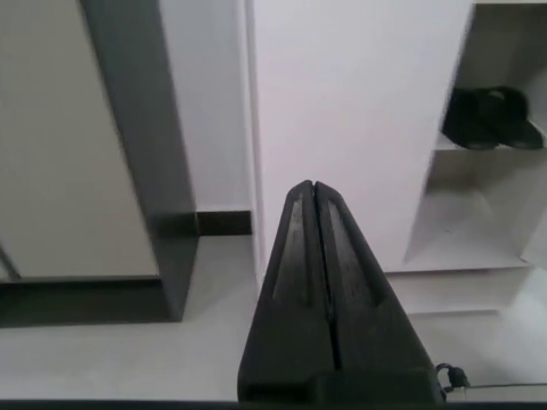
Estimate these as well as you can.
- camera depth of the closed door seen at x=342, y=114: 447 millimetres
- more remote of pixel x=205, y=82 and pixel x=370, y=179: pixel x=205, y=82
- pixel x=426, y=279 depth value: 711 millimetres
- the closed door seen at x=342, y=114 to pixel x=205, y=82 straight line: 333 millimetres
- distance between pixel x=271, y=78 and pixel x=72, y=186: 303 millimetres
- est. distance pixel x=370, y=179 to pixel x=426, y=279: 322 millimetres
- pixel x=271, y=78 z-depth: 421 millimetres
- pixel x=72, y=186 depth value: 502 millimetres
